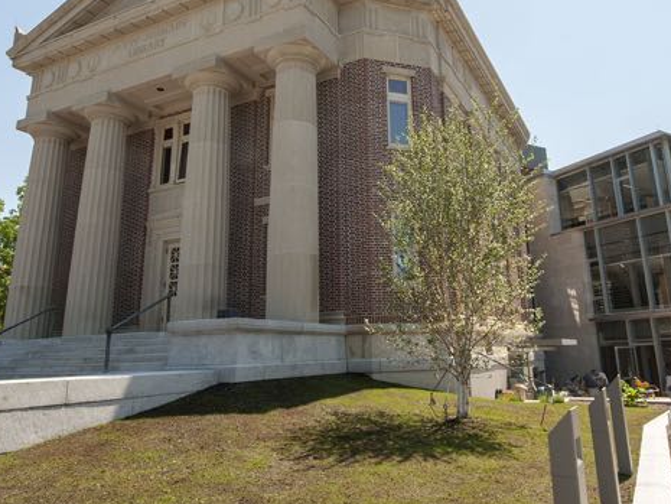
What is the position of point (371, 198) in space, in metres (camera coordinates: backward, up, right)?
(-15.34, 1.60, 1.13)

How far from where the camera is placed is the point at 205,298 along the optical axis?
1470 centimetres

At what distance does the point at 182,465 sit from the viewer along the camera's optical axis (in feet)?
20.4

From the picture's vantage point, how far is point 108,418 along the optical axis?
26.9 ft

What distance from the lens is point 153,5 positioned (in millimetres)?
17735

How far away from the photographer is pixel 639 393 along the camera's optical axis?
17.7 m

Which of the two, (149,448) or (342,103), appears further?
(342,103)

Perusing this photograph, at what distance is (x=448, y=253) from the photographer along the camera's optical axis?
9696 millimetres

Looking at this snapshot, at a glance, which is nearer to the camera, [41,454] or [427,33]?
[41,454]

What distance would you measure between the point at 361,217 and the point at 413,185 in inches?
203

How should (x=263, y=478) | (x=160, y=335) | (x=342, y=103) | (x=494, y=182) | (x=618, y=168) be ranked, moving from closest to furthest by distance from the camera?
(x=263, y=478)
(x=494, y=182)
(x=160, y=335)
(x=342, y=103)
(x=618, y=168)

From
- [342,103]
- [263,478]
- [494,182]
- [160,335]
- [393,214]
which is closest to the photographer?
[263,478]

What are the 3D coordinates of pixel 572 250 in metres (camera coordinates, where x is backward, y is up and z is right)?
(-27.61, 0.09, 13.23)

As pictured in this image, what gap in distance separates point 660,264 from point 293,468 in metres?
24.0

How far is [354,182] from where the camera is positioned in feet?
50.9

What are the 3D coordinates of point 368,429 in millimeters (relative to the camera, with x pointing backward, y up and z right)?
(-8282, -2775, 565)

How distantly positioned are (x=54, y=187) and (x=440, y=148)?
1554 centimetres

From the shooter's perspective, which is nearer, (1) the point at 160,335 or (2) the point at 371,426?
(2) the point at 371,426

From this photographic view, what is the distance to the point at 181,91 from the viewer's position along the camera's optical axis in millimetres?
18439

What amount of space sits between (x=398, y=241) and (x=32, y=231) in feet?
47.6

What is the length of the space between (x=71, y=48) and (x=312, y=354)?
15.0 metres

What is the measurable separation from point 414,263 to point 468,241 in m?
1.14

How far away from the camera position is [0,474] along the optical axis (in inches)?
242
